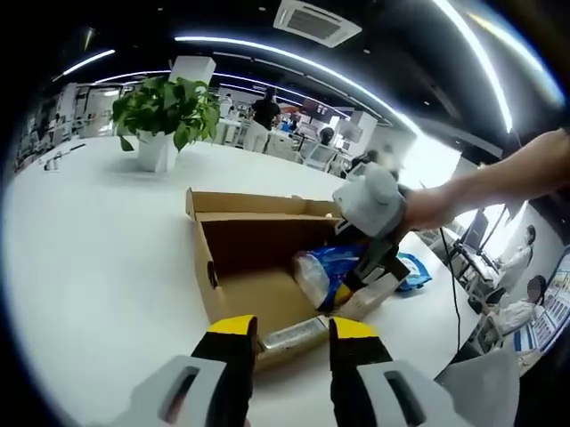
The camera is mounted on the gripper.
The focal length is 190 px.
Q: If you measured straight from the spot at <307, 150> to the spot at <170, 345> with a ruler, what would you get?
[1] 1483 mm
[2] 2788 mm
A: 2
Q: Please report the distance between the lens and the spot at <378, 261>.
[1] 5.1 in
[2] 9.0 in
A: 2
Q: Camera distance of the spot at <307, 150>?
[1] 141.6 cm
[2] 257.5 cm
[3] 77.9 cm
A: 2
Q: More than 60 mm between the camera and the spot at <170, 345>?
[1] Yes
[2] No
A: 1
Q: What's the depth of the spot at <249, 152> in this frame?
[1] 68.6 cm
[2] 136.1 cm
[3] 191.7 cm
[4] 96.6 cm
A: 4
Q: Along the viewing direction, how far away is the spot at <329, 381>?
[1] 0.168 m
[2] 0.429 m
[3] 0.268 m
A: 1
